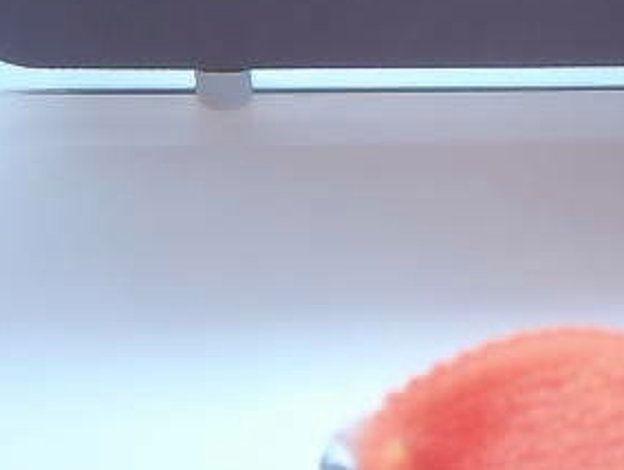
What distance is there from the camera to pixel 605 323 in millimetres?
361

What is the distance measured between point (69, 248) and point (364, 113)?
0.13 metres

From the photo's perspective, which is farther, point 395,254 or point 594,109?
point 594,109

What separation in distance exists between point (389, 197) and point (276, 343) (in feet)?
0.26

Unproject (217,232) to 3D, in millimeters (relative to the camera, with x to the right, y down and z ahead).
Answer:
(-35, -1, 391)

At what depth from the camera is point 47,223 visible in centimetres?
39.3

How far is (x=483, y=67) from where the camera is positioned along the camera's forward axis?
42.1 centimetres

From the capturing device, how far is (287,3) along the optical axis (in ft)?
1.28

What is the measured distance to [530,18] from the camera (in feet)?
1.31

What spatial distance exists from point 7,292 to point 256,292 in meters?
0.08

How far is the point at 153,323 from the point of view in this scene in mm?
364

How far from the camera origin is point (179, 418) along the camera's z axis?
1.115 ft

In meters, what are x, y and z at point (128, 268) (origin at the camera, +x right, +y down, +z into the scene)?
(-0.065, 0.011, 0.380)

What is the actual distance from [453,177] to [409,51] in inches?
2.21

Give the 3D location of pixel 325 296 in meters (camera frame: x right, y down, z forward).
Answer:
(0.005, 0.022, 0.370)

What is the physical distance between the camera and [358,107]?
437mm

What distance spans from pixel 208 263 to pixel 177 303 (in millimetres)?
20

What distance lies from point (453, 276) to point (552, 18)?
11.7 centimetres

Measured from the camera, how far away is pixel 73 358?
1.165 ft
